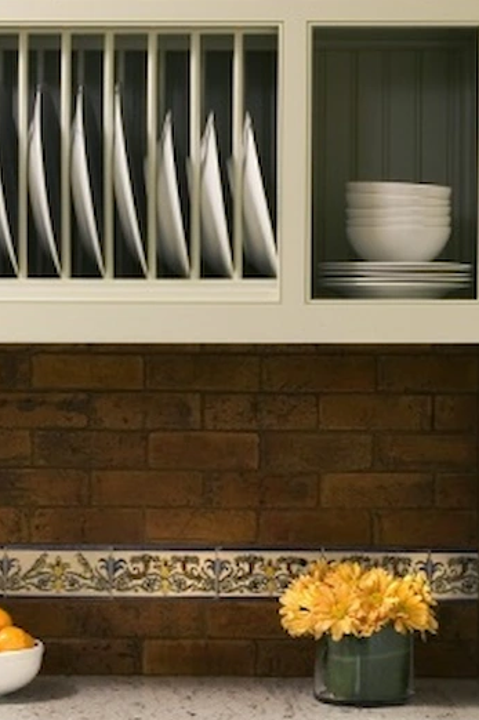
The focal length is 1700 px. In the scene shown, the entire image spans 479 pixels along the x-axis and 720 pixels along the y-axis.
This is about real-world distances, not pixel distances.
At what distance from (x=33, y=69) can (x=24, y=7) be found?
0.30 metres

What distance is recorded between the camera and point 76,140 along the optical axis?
2.26m

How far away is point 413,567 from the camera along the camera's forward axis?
255cm

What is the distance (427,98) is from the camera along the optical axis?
2.52 meters

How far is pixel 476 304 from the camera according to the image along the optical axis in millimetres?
2206

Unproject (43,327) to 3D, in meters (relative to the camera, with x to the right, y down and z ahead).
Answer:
(-0.25, -0.04, 2.22)

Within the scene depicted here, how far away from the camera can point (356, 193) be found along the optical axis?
2.30 meters

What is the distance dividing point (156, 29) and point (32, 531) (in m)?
0.80

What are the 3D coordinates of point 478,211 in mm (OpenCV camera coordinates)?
(319, -198, 2276)

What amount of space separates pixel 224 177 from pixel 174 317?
24cm

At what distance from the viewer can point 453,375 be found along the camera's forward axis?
2.55 metres

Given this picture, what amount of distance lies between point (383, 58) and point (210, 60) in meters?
0.26

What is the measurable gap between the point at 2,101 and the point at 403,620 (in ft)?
2.99

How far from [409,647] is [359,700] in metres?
0.10

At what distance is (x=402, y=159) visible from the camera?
2.54 meters

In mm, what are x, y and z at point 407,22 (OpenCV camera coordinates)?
(217, -435, 2202)

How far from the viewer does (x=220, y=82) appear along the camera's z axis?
8.23ft

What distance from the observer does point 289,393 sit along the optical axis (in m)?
2.56
